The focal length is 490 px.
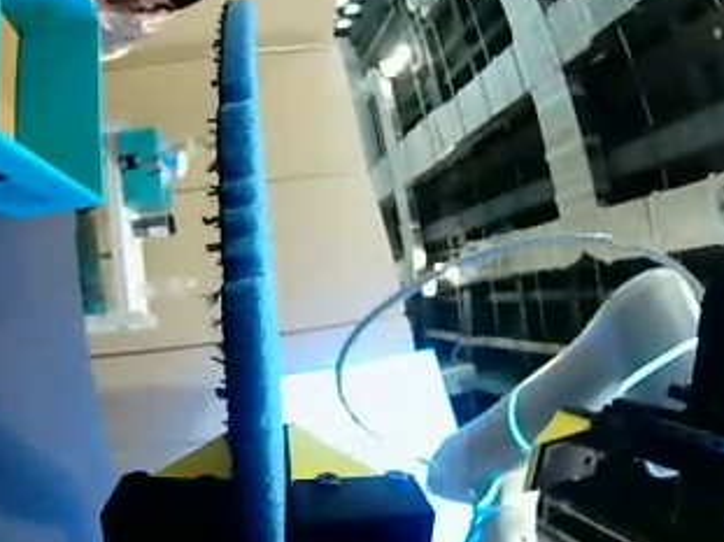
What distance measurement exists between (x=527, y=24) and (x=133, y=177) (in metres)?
4.530

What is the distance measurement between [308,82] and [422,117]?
4.333 meters

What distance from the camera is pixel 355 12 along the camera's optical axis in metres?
6.664

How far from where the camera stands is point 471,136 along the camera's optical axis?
5.874 m

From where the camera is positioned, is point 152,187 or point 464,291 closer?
point 152,187

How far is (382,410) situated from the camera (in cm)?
178.7

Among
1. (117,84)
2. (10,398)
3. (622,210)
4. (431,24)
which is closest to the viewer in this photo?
(10,398)

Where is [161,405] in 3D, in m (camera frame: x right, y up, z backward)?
(-0.876, -0.623, -2.025)

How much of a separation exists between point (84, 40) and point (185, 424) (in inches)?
71.95

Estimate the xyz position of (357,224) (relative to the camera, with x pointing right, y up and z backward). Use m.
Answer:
(-0.022, 0.235, -2.495)

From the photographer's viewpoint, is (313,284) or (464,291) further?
(464,291)

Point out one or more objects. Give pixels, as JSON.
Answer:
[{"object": "insole", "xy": [236, 252]}]

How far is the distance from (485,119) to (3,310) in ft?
18.734

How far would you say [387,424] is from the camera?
1.761 metres

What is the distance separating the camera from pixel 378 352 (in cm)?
233.0

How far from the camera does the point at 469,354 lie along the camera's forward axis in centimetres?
653.6

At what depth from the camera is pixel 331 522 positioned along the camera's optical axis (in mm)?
77

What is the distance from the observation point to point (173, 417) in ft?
6.638
